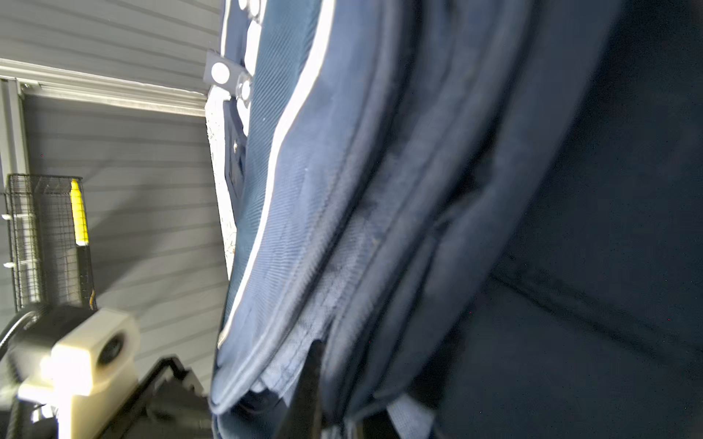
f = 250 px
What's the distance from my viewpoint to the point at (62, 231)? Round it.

20in

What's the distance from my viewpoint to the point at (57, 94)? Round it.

22in

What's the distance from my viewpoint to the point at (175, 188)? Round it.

27in

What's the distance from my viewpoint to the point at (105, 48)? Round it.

20in

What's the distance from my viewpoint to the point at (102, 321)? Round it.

6in

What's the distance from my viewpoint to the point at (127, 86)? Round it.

25in

